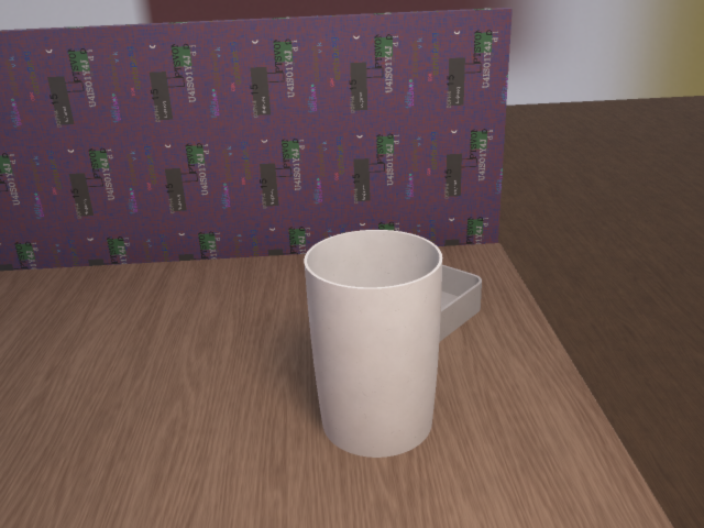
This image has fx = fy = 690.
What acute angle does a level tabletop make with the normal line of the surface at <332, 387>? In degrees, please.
Approximately 3°

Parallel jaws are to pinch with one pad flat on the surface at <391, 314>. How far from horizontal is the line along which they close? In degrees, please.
Approximately 0°

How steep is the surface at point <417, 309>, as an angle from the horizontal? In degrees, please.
Approximately 89°

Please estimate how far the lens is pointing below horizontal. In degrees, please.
Approximately 26°

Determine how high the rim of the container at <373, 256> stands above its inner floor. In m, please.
Approximately 0.200 m

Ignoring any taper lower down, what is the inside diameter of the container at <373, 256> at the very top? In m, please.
Approximately 0.132 m

